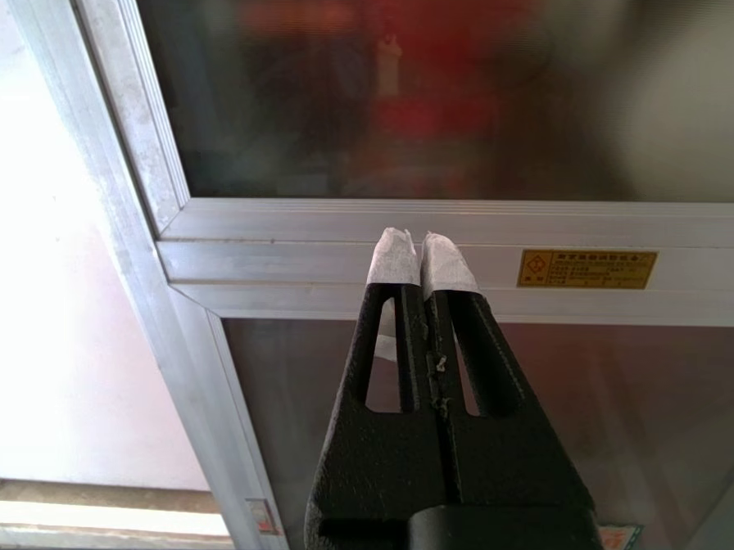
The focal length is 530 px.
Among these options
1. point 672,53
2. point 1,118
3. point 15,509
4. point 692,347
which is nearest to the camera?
point 672,53

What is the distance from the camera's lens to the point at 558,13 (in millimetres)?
270

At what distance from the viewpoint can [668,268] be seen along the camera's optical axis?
347 millimetres

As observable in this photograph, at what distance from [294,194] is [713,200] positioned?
0.869ft

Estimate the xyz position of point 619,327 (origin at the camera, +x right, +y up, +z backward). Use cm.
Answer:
(18.8, -3.9, -38.9)

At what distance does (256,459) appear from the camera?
539mm

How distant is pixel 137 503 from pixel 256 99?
3.310 feet

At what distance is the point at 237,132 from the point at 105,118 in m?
0.080

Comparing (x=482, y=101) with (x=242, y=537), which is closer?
(x=482, y=101)

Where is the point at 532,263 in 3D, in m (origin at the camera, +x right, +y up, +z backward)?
(0.111, 0.008, -0.354)

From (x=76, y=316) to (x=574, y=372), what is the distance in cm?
67.0

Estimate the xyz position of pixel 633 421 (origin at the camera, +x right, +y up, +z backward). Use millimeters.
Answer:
(239, -132, -469)

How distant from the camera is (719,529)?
59.4 cm

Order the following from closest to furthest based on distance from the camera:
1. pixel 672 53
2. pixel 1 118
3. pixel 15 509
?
pixel 672 53, pixel 1 118, pixel 15 509

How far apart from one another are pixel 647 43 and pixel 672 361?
252 mm

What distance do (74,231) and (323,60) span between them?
19.85 inches

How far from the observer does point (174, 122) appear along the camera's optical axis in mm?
321

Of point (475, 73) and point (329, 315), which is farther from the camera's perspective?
point (329, 315)

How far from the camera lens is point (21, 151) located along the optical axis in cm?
59.5

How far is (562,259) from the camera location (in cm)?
34.9

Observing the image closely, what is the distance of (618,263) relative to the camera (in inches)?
13.65

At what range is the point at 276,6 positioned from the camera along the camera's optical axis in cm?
27.8

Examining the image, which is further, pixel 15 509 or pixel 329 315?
pixel 15 509
